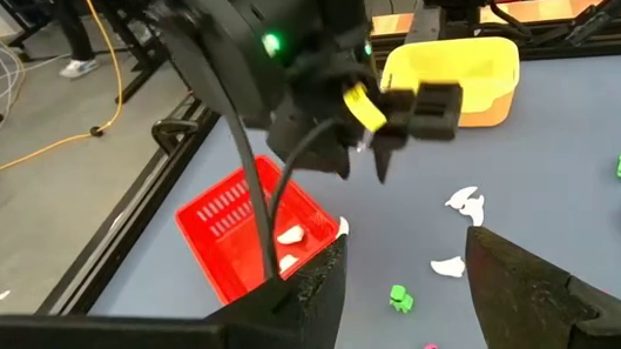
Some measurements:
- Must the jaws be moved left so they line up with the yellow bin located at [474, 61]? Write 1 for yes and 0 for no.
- 0
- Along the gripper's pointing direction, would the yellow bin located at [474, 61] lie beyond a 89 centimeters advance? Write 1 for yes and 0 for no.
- 0
